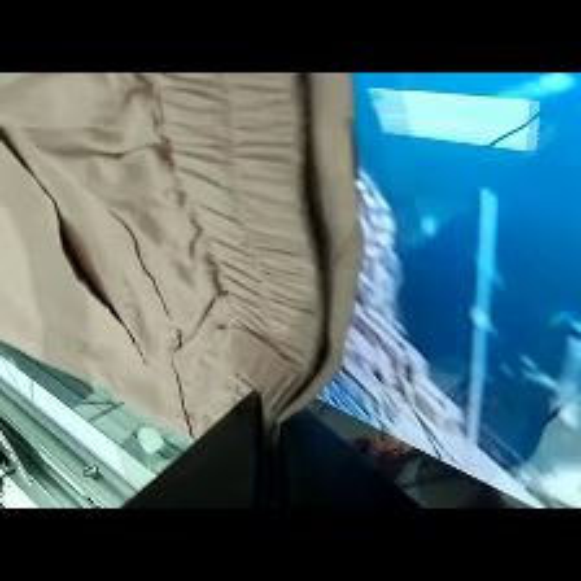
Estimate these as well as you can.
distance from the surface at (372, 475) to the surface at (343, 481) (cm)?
0.9 centimetres

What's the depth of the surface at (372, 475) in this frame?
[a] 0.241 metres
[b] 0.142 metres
[b] 0.142 metres

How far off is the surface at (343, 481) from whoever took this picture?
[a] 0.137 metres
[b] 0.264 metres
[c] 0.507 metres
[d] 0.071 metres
[a] 0.137 metres

